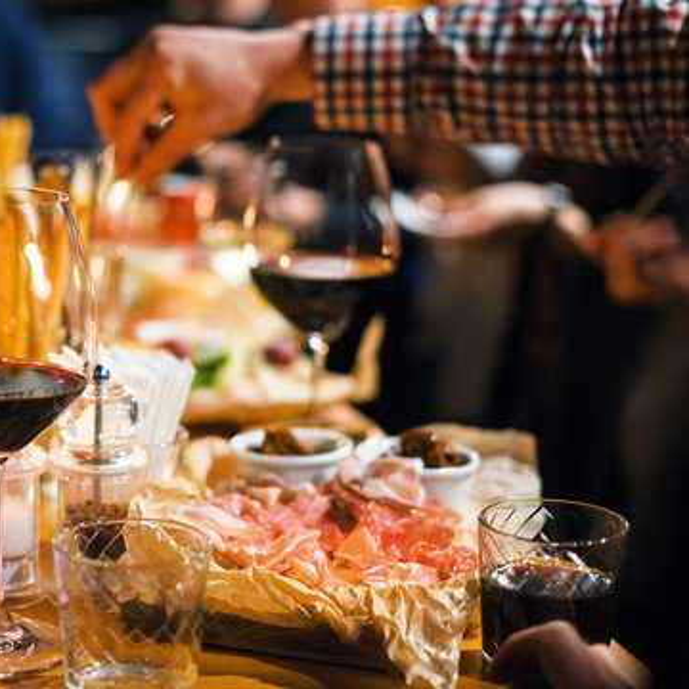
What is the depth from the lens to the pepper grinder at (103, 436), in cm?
123.2
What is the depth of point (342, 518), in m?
1.22
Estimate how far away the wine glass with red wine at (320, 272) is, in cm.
148.1
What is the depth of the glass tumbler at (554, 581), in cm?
113.8
